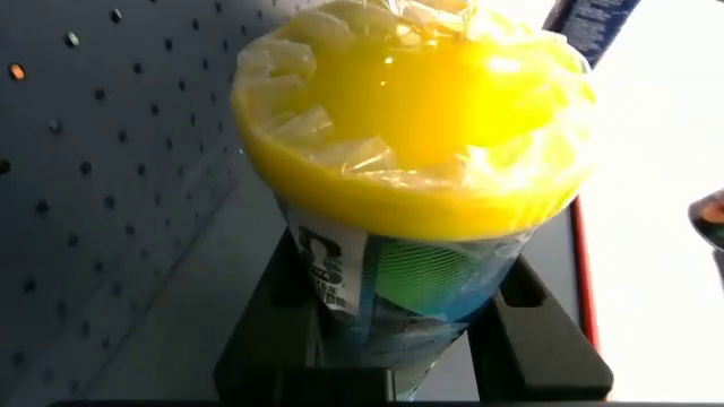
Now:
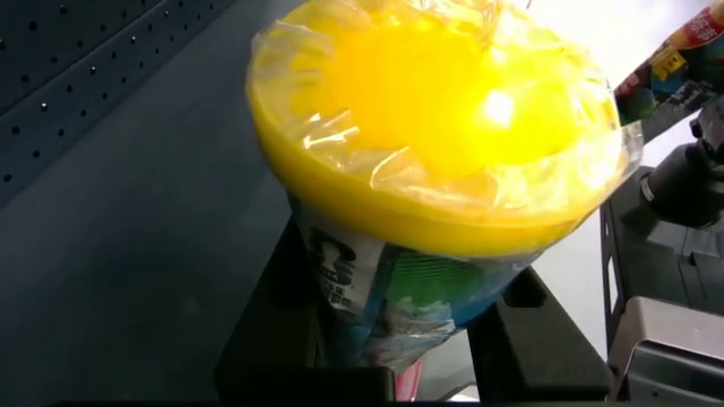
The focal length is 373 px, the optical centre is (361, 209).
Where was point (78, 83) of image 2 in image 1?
[175, 222]
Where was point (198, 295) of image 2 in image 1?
out of view
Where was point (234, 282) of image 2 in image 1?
out of view
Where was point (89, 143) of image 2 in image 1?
[188, 290]
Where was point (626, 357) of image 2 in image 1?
out of view
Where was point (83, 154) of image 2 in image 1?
[182, 307]
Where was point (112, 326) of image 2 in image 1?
out of view
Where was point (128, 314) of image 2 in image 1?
out of view
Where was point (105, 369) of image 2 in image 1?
out of view
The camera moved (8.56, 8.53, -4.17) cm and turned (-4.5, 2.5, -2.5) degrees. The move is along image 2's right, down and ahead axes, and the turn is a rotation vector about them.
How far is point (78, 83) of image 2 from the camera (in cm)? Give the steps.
Same point in image 1: (175, 222)
Lens distortion: small
Without the rotation = (175, 222) rotated by (4.5, -2.5, 2.5) degrees = (154, 184)
Parallax in y = 184 - 83 = 101 px
Pixels from centre = 184 - 209 = -25 px
Depth = (focal length · move down - pixels from centre · move ahead) / parallax = (373 · 8.53 - (-25) · (-4.17)) / 101 = (3181.69 - 104.25) / 101 = 3077.44 / 101 = 30.5 cm
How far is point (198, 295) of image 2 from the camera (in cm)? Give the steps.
Same point in image 1: out of view, so can't triangulate
Depth by eye ≈ 24.4 cm
